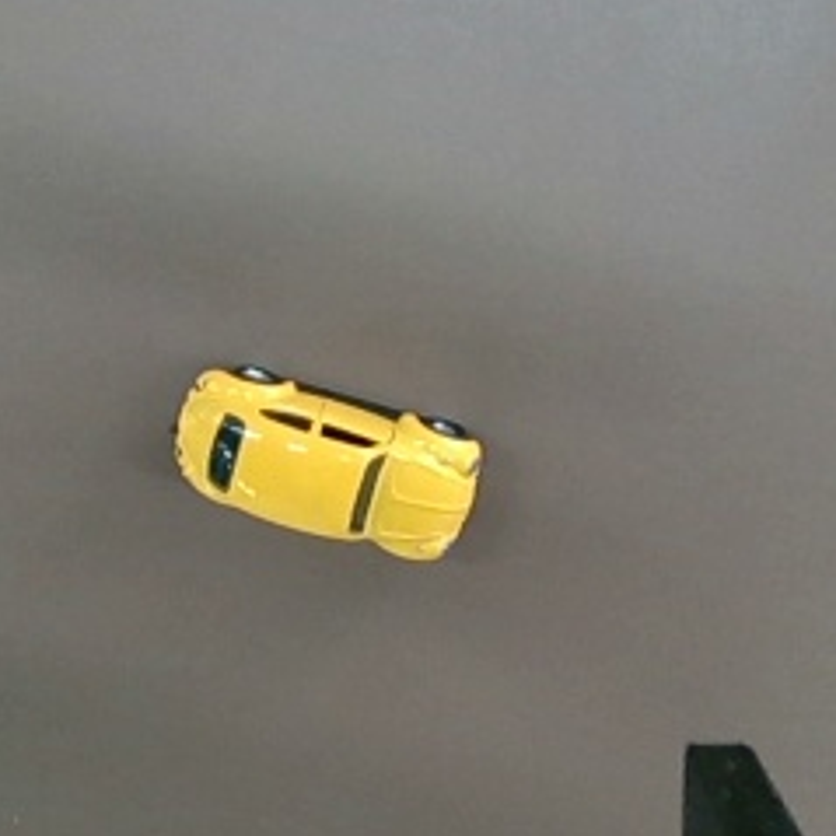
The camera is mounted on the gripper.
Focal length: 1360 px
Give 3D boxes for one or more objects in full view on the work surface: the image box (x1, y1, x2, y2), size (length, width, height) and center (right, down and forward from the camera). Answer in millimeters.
1. yellow toy car: [175, 364, 483, 560], [104, 45, 35], [-32, 13, 473] mm

